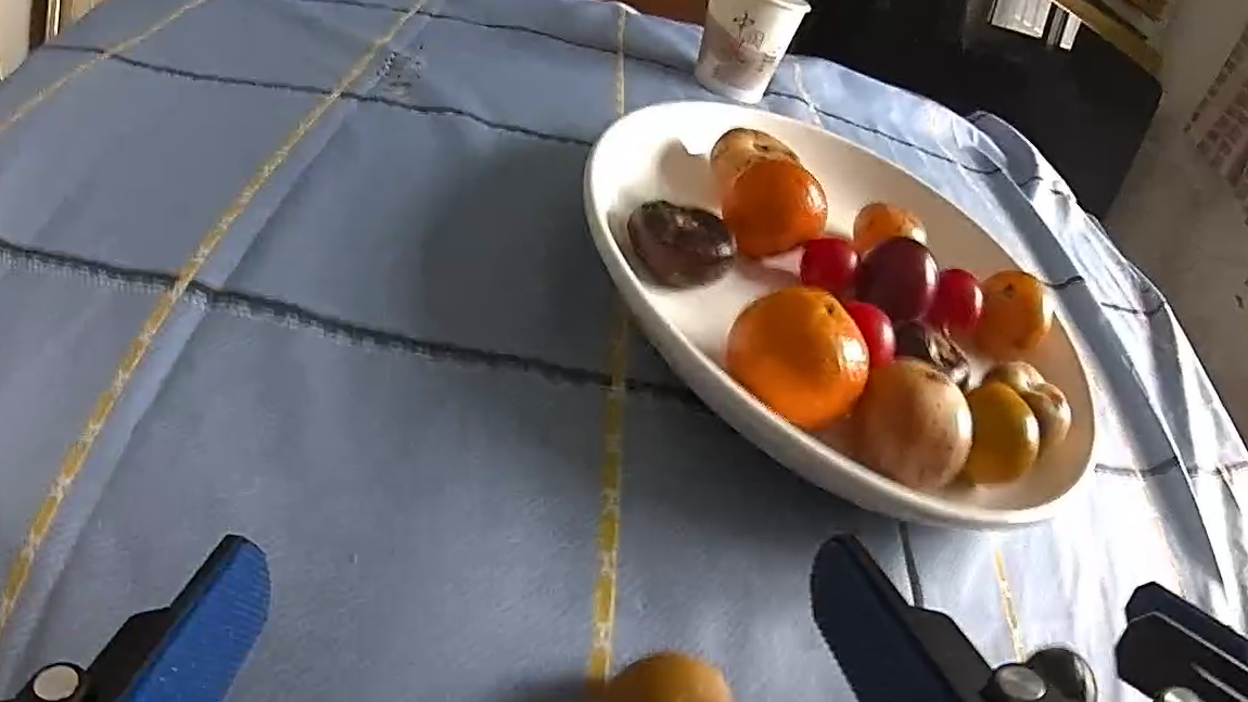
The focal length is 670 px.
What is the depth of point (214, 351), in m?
0.200
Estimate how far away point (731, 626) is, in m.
0.171
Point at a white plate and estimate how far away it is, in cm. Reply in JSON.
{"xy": [653, 154], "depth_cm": 30.2}
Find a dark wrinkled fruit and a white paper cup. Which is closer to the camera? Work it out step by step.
Dark wrinkled fruit: at (684, 247), depth ≈ 24.2 cm
White paper cup: at (750, 17), depth ≈ 39.4 cm
Comparison: 24.2 < 39.4
Closer to the camera: dark wrinkled fruit
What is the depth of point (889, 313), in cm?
25.8
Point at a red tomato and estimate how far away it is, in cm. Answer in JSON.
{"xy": [828, 263], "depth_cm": 26.0}
